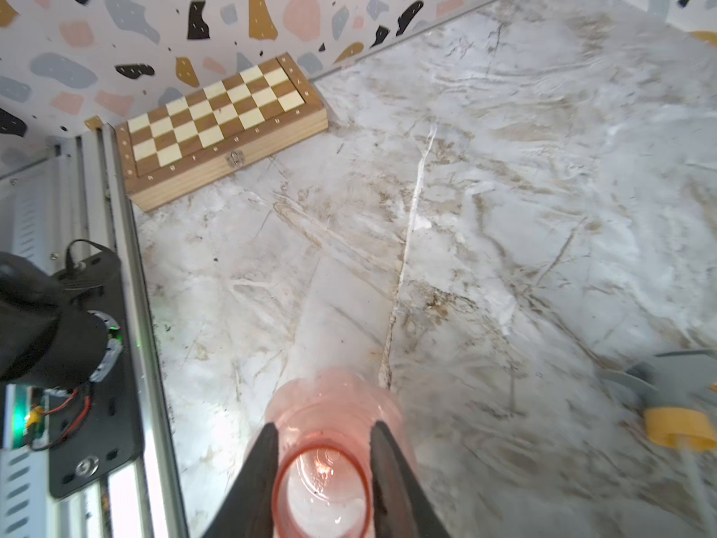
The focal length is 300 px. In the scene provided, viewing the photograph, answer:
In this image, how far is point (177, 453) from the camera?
0.225 meters

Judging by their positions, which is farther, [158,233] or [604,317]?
[158,233]

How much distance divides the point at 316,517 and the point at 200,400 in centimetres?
21.7

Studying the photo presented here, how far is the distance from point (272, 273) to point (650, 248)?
34.0 centimetres

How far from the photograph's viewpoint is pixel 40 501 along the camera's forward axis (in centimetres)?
20.7

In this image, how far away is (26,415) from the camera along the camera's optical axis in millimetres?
232

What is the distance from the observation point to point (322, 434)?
3.47 inches

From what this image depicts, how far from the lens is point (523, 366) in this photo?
25.3 cm

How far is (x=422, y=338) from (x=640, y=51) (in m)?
0.443

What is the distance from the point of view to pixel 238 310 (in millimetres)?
274

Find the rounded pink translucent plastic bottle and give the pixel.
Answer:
[333,396]

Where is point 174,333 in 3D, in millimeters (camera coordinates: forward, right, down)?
(265, -173, 56)

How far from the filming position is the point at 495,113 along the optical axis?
14.68 inches

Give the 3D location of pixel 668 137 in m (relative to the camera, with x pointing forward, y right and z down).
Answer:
(0.349, 0.317, -0.127)

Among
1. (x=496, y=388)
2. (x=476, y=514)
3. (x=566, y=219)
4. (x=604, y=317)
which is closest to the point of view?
(x=476, y=514)

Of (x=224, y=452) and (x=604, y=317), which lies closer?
(x=224, y=452)

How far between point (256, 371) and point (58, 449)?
0.164 m

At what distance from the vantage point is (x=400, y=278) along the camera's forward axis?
28.5 centimetres
